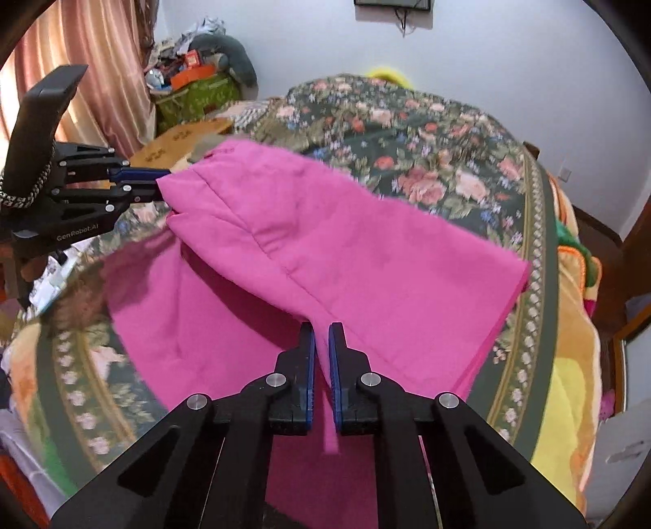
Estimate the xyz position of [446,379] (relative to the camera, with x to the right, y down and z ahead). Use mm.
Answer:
(82, 70, 132)

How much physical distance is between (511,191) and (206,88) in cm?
163.7

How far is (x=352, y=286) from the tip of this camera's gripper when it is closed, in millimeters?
51

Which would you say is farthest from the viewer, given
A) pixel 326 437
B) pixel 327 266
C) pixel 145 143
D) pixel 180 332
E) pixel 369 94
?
pixel 145 143

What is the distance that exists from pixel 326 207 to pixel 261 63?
5.662ft

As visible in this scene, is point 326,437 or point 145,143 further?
point 145,143

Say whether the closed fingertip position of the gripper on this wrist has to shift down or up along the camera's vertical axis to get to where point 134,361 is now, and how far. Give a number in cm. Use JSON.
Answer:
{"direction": "down", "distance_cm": 2.2}

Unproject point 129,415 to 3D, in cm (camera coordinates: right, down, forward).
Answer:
(-10.8, 8.4, 9.5)

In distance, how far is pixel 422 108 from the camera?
51.2cm

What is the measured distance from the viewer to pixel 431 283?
0.16 metres

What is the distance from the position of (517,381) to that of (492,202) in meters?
0.23

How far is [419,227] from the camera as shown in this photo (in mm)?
189

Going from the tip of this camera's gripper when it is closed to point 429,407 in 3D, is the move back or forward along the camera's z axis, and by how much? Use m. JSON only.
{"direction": "back", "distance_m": 0.065}

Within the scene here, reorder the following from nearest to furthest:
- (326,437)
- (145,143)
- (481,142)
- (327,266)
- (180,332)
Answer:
(326,437), (180,332), (327,266), (481,142), (145,143)

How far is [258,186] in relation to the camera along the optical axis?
0.19 metres

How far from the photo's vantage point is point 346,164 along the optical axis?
319 mm

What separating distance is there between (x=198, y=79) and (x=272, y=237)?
1586mm

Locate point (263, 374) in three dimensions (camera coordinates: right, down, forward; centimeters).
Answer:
(-3.1, 6.1, 13.4)

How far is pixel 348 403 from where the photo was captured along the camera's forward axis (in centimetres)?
6.8

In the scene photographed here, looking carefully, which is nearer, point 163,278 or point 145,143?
point 163,278

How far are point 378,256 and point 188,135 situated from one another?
847 millimetres

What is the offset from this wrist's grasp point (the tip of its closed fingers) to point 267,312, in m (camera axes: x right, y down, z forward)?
(-0.032, -0.010, 0.024)

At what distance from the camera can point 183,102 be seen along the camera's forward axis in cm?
112.8

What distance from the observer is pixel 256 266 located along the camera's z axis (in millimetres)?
140

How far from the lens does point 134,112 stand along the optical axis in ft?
3.55

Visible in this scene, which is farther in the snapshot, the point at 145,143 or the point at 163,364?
the point at 145,143

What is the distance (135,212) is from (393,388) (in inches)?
19.19
